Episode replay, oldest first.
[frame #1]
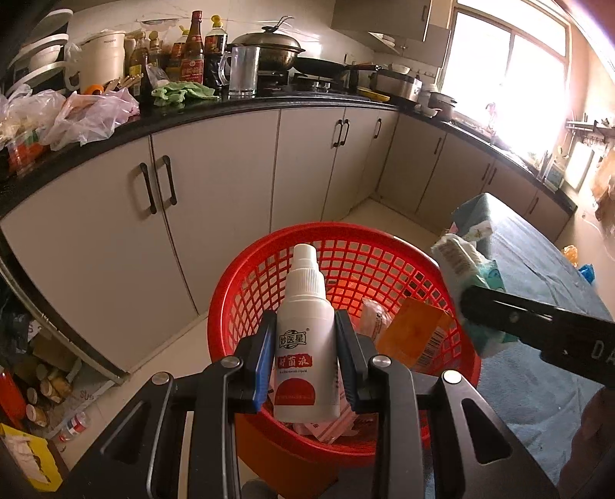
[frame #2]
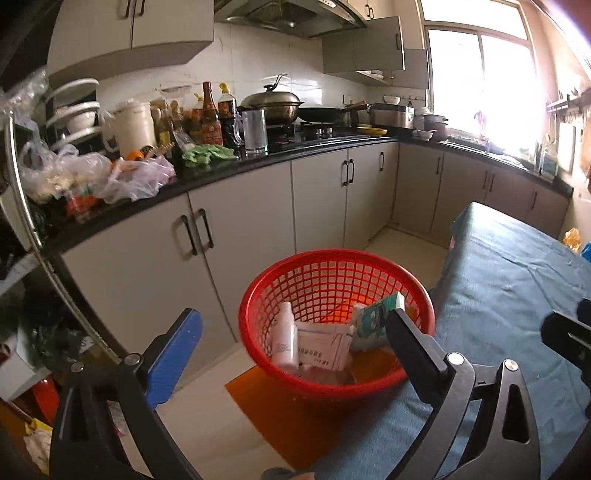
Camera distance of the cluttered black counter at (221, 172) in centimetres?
60.2

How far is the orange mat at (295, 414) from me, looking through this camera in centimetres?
26.9

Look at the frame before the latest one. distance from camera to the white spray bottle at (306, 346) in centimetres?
9.6

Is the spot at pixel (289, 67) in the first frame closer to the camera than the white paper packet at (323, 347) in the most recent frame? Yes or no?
no

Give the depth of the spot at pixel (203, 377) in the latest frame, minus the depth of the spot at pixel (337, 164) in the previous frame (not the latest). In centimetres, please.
-25.5

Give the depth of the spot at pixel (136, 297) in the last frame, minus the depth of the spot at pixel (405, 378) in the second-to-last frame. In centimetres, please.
45.4

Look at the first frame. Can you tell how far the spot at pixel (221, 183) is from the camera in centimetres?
60.1

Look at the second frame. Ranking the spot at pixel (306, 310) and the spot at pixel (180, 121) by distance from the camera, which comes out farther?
spot at pixel (180, 121)

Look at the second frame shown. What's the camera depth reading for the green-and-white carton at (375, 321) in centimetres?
22.0

